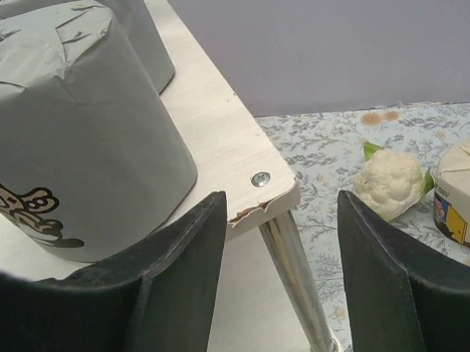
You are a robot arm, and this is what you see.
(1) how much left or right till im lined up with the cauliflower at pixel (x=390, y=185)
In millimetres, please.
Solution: 150 right
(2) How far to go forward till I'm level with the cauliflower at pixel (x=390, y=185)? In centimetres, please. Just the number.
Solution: 24.2
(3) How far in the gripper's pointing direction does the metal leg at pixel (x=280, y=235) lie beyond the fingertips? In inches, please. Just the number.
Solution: 1.7
